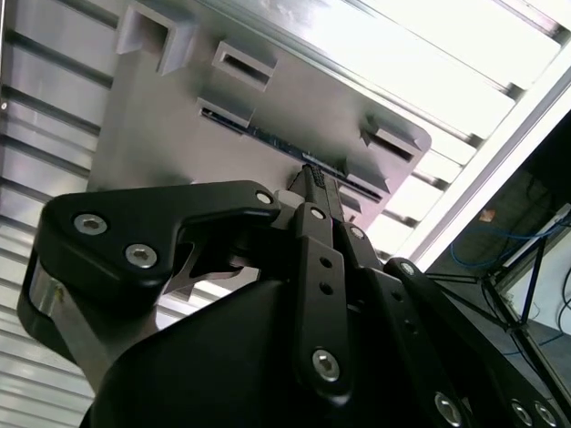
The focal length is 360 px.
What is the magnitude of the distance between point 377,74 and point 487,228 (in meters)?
1.241

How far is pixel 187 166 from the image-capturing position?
0.274 m

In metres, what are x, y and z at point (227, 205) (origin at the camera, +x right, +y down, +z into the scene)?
(-0.017, -0.003, 0.106)

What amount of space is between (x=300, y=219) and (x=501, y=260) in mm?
1378

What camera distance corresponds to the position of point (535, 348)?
1008mm

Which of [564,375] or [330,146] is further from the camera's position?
[564,375]

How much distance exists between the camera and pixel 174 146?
26.6 centimetres

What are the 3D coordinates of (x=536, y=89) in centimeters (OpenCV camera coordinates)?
(17.1, -8.4, 24.1)

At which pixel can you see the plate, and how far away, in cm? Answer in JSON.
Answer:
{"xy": [152, 116], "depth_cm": 25.5}

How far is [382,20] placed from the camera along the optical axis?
223 mm

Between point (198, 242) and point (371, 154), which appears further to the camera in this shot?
point (371, 154)

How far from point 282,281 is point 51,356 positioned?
1.452ft

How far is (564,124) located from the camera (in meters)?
1.037

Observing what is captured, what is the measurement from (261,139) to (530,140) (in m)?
0.195

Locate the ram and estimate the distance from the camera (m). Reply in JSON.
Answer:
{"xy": [274, 143], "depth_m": 0.245}

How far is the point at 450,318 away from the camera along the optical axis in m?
0.105

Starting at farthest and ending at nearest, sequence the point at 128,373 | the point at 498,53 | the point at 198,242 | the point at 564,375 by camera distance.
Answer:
the point at 564,375 → the point at 498,53 → the point at 198,242 → the point at 128,373

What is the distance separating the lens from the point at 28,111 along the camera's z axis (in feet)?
0.866

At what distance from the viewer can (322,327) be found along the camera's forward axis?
7.4 cm
